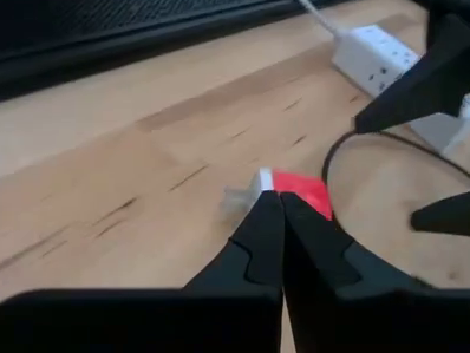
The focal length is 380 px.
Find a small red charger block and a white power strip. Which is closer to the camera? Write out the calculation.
Small red charger block: at (276, 181), depth ≈ 20.4 cm
White power strip: at (373, 58), depth ≈ 34.8 cm
Comparison: 20.4 < 34.8
Closer: small red charger block
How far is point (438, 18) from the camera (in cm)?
23.5
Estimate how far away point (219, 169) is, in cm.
24.2
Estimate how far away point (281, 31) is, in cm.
39.9
